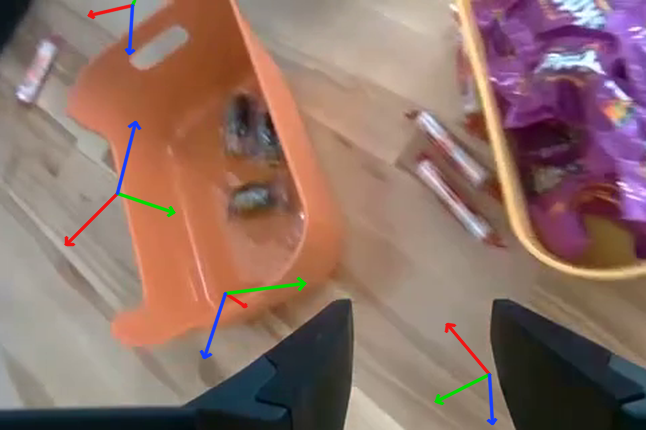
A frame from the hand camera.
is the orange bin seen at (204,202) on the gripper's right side nope
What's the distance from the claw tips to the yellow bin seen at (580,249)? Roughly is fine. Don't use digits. sixteen centimetres
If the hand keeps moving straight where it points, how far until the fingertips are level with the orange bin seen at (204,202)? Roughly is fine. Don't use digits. twenty-four centimetres
